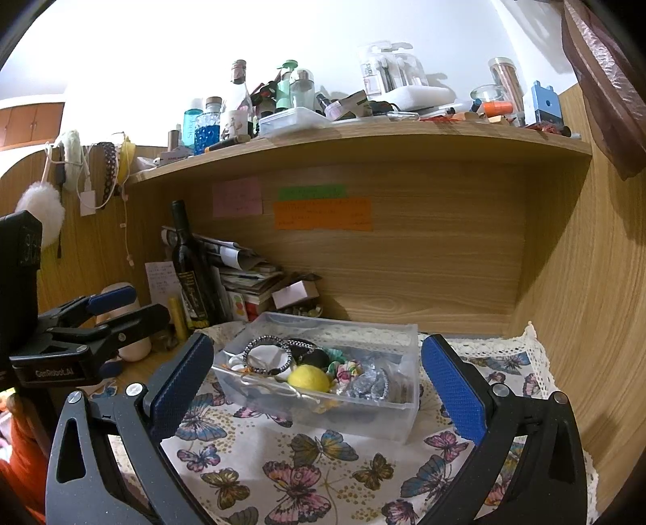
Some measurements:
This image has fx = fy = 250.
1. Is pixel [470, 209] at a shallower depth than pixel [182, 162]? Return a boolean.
false
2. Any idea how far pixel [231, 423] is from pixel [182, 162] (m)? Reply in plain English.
Around 0.373 m, point to point.
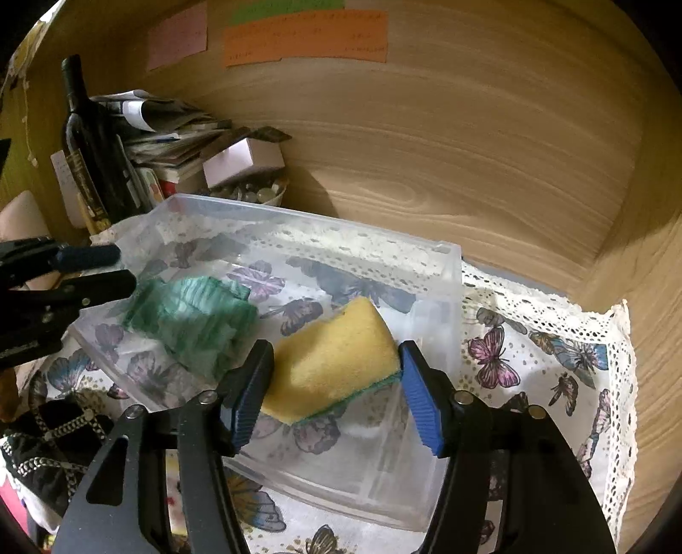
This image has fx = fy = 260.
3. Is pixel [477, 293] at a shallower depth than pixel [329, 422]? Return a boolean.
false
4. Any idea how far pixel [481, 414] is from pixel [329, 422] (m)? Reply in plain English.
Around 0.113 m, point to point.
